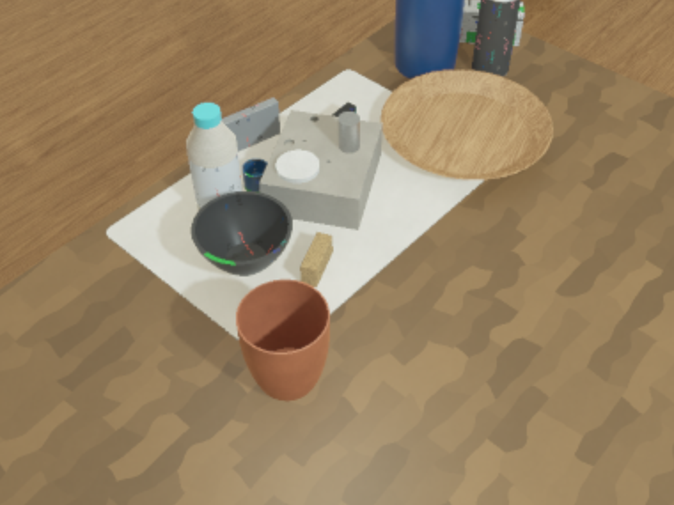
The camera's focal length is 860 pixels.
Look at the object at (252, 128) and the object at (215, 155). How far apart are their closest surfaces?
5.9 centimeters.
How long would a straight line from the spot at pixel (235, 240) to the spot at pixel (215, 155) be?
10.4 centimeters.
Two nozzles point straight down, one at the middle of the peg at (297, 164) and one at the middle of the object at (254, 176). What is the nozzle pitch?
6.1 centimeters.
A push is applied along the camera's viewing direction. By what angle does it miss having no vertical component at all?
48°.
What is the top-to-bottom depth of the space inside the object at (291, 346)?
9.6 centimeters.
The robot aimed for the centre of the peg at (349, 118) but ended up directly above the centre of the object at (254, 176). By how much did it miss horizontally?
11.6 centimeters.
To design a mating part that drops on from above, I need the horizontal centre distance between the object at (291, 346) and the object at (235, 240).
16.4 centimeters.
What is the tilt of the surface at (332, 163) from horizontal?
0°.
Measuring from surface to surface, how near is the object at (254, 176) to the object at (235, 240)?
6.3 centimeters.
